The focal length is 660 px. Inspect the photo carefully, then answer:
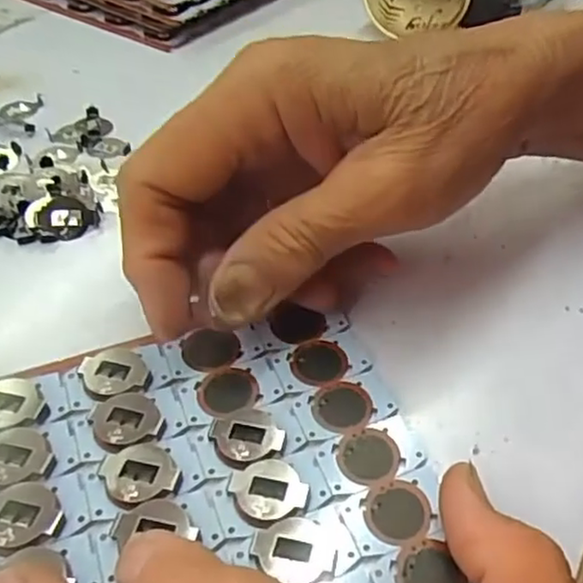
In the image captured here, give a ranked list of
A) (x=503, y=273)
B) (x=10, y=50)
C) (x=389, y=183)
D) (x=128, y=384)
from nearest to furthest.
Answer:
(x=389, y=183), (x=128, y=384), (x=503, y=273), (x=10, y=50)

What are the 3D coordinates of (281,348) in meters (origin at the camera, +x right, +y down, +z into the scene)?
(-0.003, 0.019, 0.217)

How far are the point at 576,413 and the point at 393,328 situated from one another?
0.214 ft

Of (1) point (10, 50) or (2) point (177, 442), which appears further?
(1) point (10, 50)

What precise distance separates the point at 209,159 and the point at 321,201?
3.3 centimetres

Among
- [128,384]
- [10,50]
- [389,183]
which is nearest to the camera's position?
[389,183]

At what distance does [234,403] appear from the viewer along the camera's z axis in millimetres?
202

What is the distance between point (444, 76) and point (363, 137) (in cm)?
2.9

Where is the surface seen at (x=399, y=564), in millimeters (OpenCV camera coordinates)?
(28, 70, 168)

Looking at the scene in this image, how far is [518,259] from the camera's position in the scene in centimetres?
25.1

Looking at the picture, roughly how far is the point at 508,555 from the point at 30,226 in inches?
7.87

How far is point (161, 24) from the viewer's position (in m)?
0.363

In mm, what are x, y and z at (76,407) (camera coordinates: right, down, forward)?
(-63, 34, 203)

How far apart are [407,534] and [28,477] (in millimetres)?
102

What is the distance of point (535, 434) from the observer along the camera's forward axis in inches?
7.73

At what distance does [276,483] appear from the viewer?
0.180 meters

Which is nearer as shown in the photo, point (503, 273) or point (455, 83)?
point (455, 83)

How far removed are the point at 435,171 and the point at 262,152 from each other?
0.049 m

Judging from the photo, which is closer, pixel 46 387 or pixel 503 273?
pixel 46 387

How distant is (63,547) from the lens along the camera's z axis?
173 millimetres

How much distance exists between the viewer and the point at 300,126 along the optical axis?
0.180m

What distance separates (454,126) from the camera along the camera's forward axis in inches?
7.09

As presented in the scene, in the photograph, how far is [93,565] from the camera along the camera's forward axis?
6.69 inches
